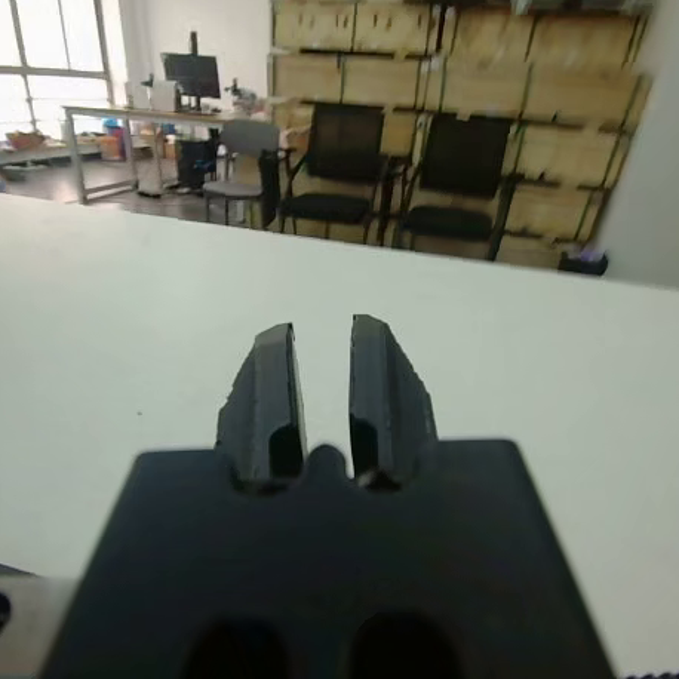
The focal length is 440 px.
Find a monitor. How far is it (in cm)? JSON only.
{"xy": [193, 71], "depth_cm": 337.9}
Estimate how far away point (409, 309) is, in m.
0.436
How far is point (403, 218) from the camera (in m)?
2.149
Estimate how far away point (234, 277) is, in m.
0.474
